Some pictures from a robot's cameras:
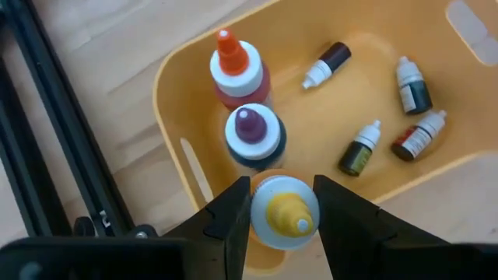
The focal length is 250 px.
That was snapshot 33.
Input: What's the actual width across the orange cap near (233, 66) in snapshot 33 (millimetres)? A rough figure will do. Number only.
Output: 12
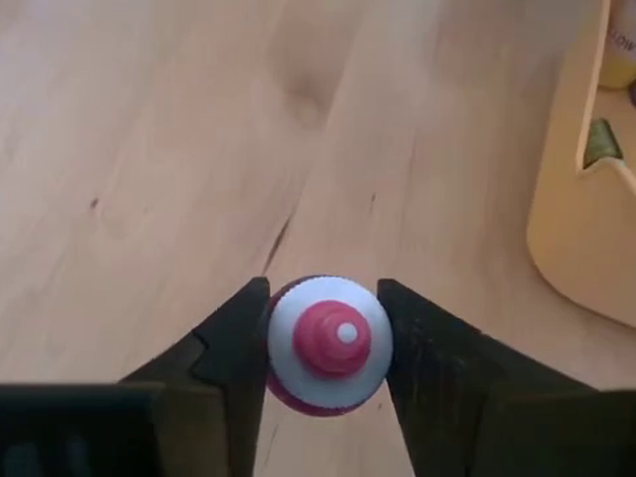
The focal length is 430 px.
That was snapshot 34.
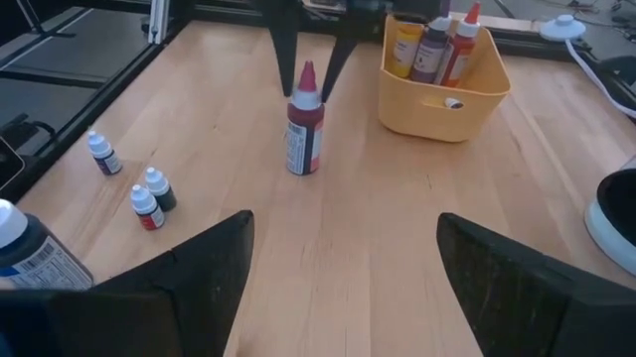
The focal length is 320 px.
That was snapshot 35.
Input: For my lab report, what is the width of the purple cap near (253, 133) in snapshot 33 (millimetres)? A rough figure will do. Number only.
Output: 14
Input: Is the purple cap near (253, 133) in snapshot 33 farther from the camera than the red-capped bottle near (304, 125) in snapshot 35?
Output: No
